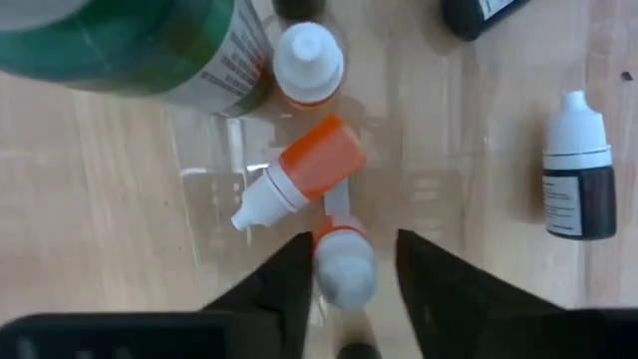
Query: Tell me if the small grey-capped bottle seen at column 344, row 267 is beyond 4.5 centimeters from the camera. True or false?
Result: true
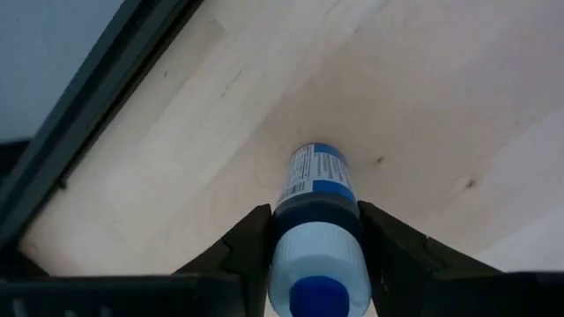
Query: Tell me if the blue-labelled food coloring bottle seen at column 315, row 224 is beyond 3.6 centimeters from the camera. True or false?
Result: true
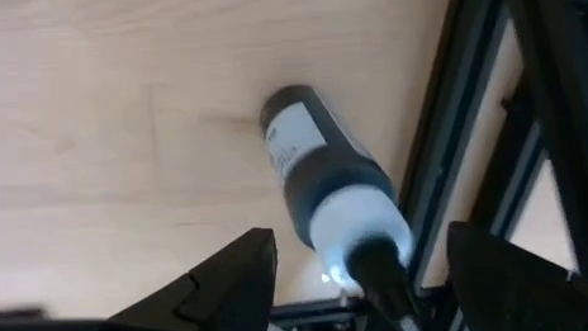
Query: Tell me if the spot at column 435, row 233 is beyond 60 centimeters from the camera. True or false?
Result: false
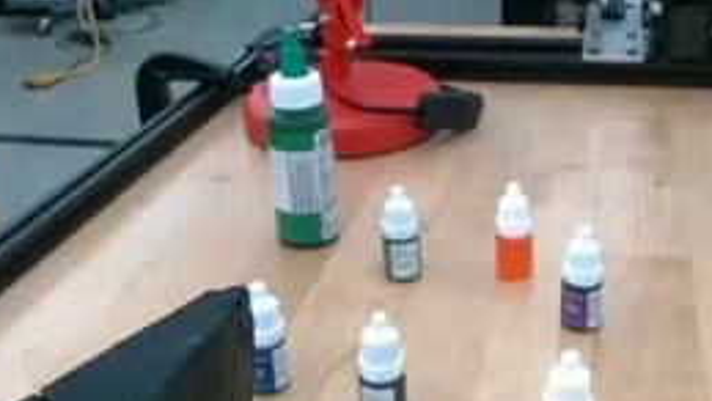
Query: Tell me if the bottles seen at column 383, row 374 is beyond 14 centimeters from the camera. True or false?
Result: true
